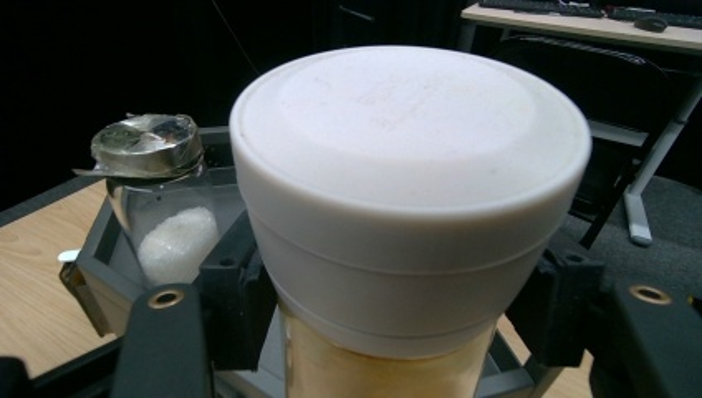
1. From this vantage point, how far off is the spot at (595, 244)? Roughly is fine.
1356 mm.
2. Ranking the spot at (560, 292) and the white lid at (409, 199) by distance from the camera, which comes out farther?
The spot at (560, 292).
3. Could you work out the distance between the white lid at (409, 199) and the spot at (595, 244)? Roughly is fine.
1611 mm.
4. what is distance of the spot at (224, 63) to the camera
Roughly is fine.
1561 mm.
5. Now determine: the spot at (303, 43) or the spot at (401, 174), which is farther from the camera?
The spot at (303, 43).
